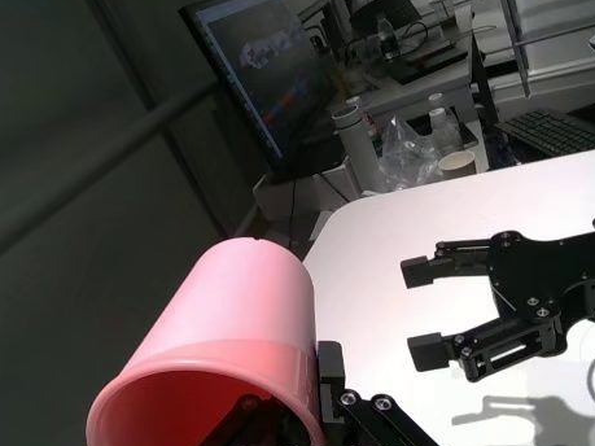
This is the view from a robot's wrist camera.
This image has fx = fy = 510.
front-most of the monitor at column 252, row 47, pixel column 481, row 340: Pixel column 481, row 340
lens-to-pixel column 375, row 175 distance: 1177 millimeters
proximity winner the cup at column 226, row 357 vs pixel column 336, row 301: The cup at column 226, row 357
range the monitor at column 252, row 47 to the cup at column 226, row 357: 1077 millimeters
